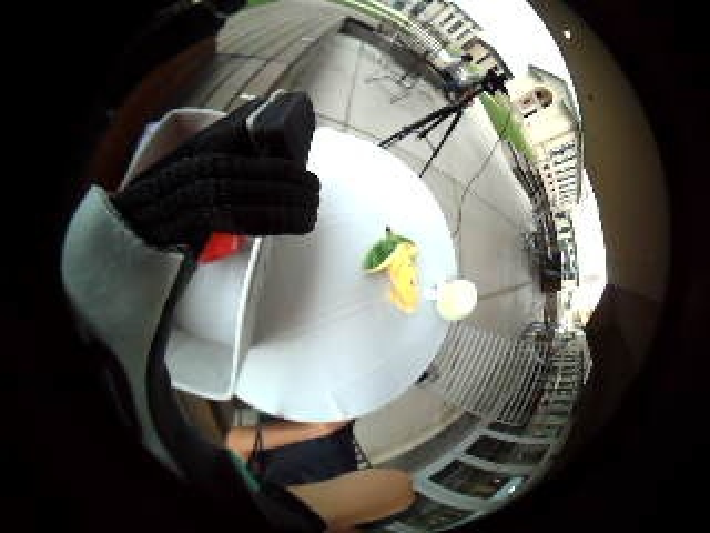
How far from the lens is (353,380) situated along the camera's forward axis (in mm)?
350

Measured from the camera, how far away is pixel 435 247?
489 mm

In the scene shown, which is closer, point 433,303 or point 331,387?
point 331,387

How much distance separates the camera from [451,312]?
41.8cm

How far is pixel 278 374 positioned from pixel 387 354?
0.266 m

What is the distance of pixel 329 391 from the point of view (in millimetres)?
321

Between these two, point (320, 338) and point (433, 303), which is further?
point (433, 303)

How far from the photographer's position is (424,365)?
1.459ft

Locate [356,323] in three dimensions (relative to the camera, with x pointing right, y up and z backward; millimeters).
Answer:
(-10, -153, -370)

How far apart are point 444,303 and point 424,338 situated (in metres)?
0.124

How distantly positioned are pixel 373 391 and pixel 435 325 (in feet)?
0.880

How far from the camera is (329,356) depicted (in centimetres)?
33.6

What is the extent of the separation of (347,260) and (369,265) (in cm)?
5.2

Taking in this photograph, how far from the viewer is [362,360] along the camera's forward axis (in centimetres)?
36.6

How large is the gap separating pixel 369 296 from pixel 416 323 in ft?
0.561

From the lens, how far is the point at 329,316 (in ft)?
1.137

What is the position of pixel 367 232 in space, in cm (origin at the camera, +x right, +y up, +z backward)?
(1.6, 5.8, -39.6)

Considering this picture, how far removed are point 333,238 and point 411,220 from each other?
230 millimetres

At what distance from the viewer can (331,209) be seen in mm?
358

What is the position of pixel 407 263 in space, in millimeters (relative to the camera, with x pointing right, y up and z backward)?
(112, -16, -394)
